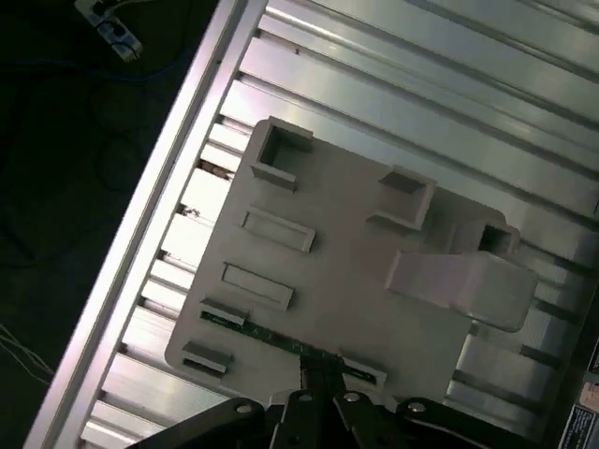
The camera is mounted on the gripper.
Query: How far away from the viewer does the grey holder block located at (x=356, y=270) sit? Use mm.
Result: 292
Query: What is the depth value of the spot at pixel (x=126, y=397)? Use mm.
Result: 291
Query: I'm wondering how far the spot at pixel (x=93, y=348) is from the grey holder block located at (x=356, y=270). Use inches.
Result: 8.6
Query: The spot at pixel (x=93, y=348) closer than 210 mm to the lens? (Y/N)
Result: N
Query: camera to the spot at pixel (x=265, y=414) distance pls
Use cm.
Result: 11.2
